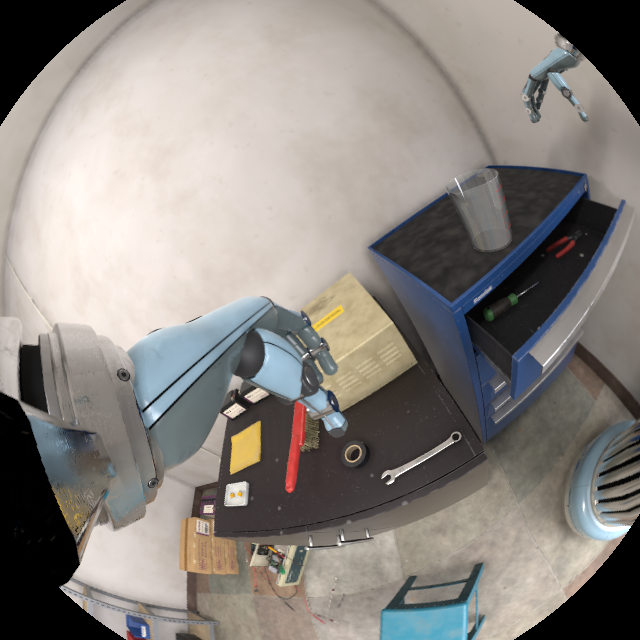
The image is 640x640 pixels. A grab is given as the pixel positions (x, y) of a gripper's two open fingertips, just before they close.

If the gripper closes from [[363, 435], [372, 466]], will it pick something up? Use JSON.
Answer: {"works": false, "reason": "slips"}

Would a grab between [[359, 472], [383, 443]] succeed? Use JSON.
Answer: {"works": false, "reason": "slips"}

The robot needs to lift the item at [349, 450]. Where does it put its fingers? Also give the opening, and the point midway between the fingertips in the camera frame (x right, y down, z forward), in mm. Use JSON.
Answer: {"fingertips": [[347, 470], [365, 439]], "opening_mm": 81, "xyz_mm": [81, 295, 428]}

